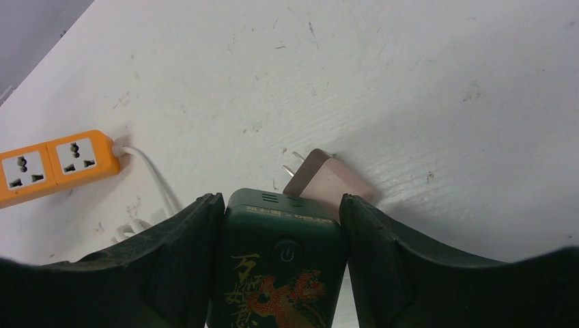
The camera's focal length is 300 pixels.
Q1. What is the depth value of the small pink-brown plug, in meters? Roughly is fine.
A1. The image puts the small pink-brown plug at a depth of 0.18 metres.

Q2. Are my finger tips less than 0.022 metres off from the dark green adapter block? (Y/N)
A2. N

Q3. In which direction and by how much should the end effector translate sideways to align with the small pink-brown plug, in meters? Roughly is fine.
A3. The TCP must translate sideways to align with the small pink-brown plug, by 0.03 metres right.

